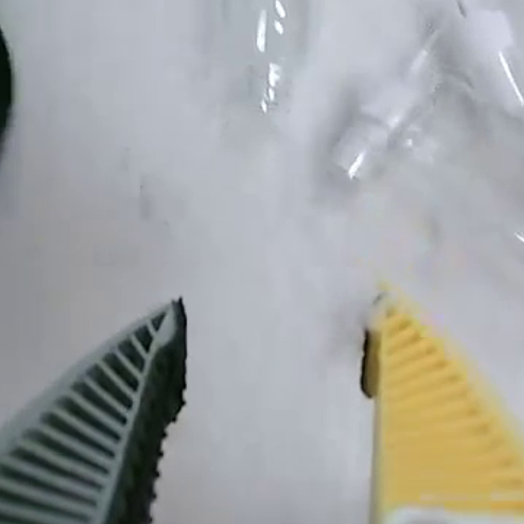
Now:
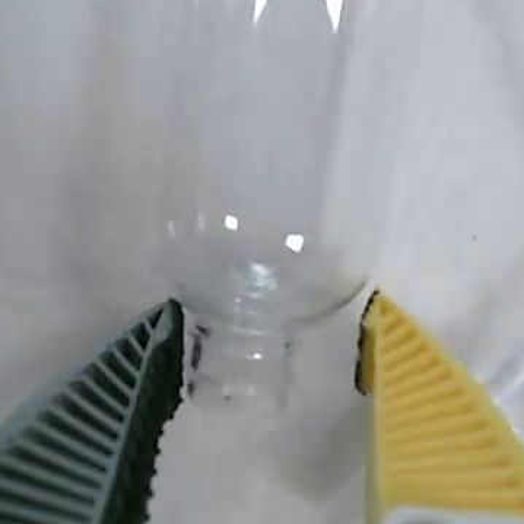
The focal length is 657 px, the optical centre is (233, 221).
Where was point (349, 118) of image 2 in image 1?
[315, 26]
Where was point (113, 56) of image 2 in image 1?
[213, 29]
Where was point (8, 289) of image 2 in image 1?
[178, 135]
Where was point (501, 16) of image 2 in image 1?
out of view
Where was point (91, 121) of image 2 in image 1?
[207, 57]
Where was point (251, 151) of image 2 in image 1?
[275, 50]
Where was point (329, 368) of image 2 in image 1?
[323, 132]
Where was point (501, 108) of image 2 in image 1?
[379, 5]
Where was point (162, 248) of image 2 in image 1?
[243, 100]
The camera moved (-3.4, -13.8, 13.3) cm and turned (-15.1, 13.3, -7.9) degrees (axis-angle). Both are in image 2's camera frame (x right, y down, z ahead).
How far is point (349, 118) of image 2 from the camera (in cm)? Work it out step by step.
Match in image 1: (315, 26)
Lens distortion: small
Corrected for the turn = (315, 26) rotated by (15.1, -13.3, 7.9) degrees = (204, -177)
Shift in y = -177 - 118 = -295 px
Pixels from centre = -177 - 221 = -398 px
Depth = (focal length * move down - pixels from centre * move ahead) / shift = (657 * (-13.8) - (-398) * 13.3) / (-295) = (-9066.6 - (-5293.4)) / (-295) = -3773.2 / (-295) = 12.8 cm
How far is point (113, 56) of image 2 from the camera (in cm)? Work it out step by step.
Match in image 1: (213, 29)
Lens distortion: small
Corrected for the turn = (213, 29) rotated by (15.1, -13.3, 7.9) degrees = (88, -203)
Shift in y = -203 - 56 = -259 px
Pixels from centre = -203 - 221 = -424 px
Depth = (focal length * move down - pixels from centre * move ahead) / shift = (657 * (-13.8) - (-424) * 13.3) / (-259) = (-9066.6 - (-5639.2)) / (-259) = -3427.4 / (-259) = 13.2 cm
